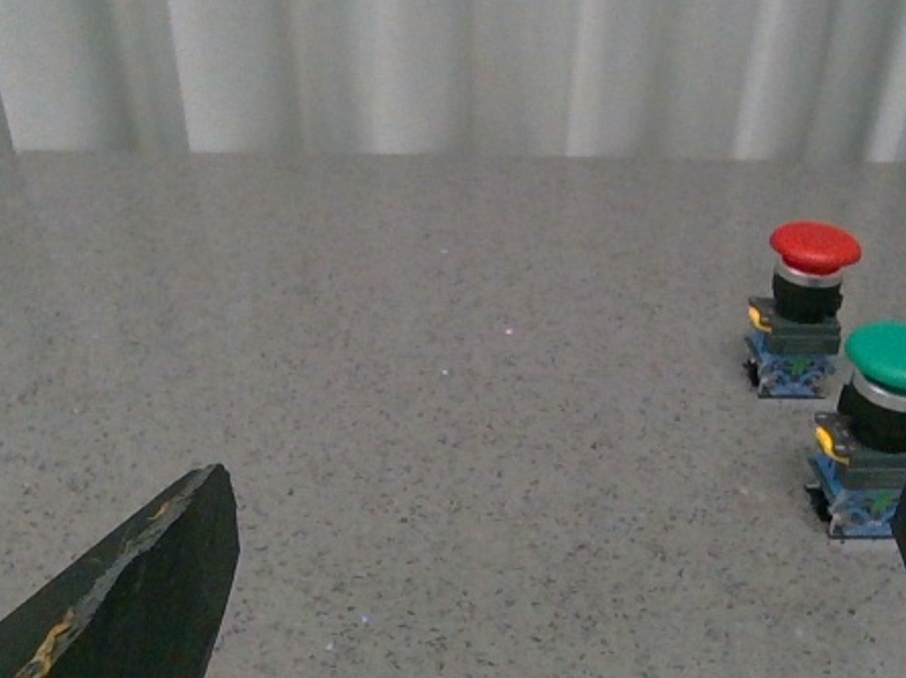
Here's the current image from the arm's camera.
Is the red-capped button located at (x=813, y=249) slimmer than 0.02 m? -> No
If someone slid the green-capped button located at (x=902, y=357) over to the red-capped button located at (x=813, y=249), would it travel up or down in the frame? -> Up
